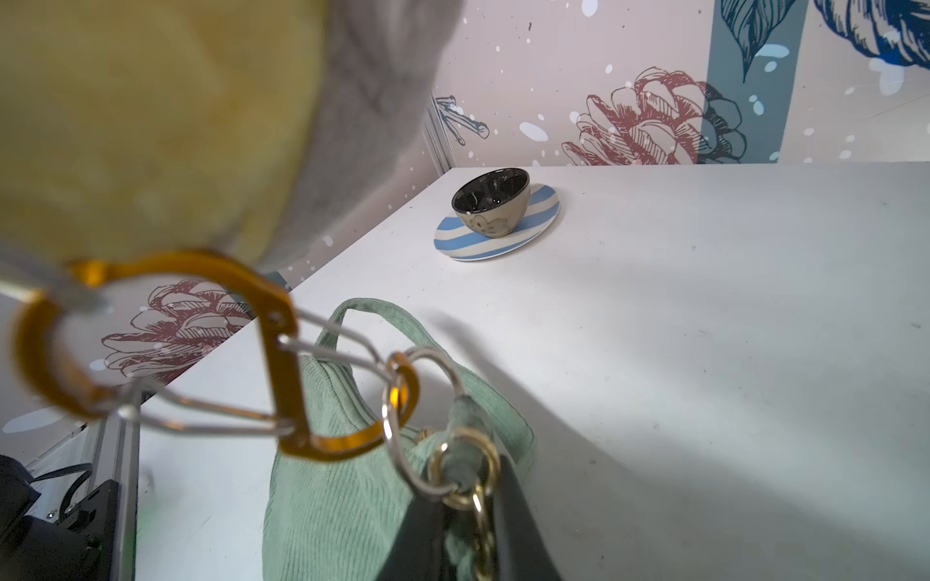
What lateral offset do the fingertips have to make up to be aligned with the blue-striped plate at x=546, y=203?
Right by 11.6 cm.
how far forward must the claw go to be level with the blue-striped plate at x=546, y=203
42.8 cm.
